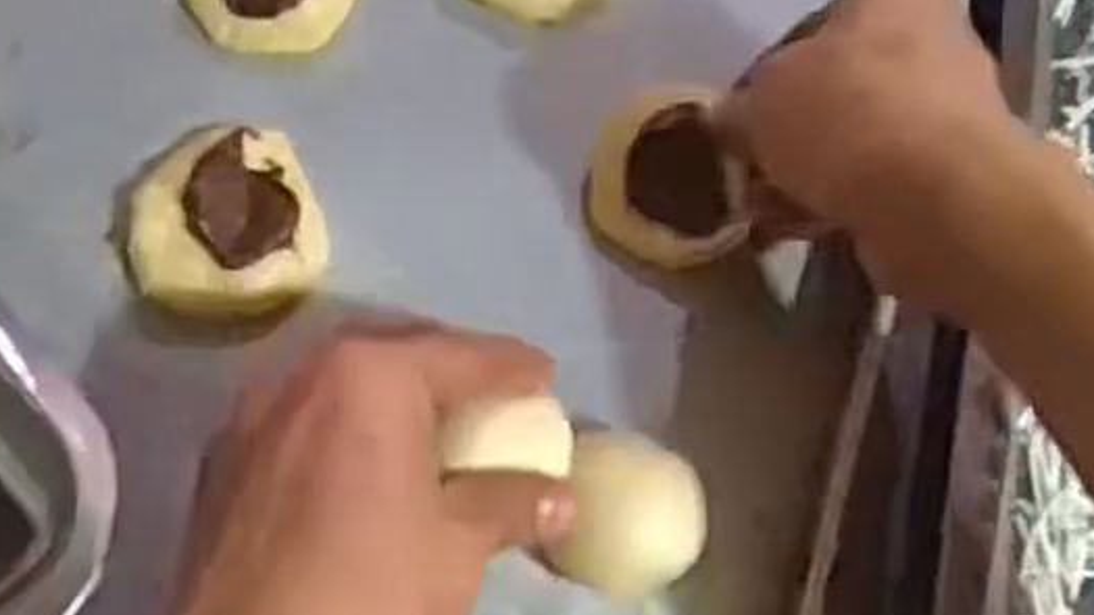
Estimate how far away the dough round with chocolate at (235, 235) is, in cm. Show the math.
Edges: (116, 229), (328, 229)
Real size ≈ 6.2 cm
Size in the image = 328 − 116 = 212 px
Focal length ≈ 1470 px
Distance = focal length × real size ÷ size in the image = 1470 × 6.2 ÷ 212 = 43.0 cm
